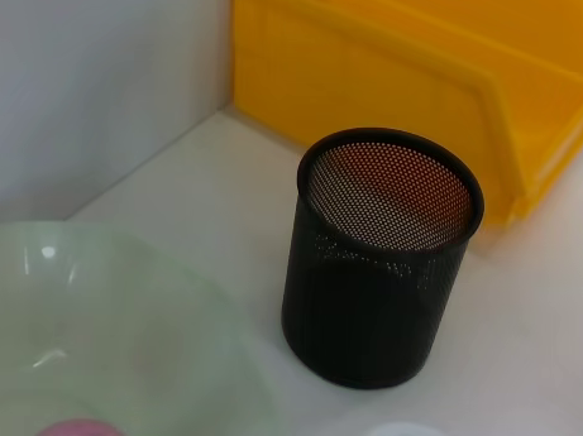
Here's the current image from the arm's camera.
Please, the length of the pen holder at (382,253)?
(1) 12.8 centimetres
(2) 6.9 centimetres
(1) 12.8 centimetres
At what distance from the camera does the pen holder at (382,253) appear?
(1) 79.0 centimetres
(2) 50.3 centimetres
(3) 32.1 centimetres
(3) 32.1 centimetres
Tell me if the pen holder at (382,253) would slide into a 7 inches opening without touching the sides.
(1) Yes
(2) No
(1) Yes
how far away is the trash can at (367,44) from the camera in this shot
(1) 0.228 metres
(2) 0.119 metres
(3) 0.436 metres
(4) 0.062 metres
(3) 0.436 metres
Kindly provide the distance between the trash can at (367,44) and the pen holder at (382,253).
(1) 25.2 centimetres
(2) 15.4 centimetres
(2) 15.4 centimetres
